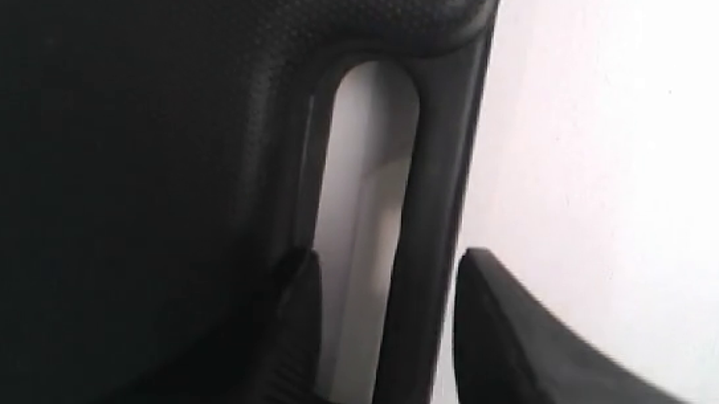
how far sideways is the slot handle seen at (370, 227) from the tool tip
Looks like 0.3 cm to the left.

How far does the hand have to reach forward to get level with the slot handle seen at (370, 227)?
6.9 cm more.

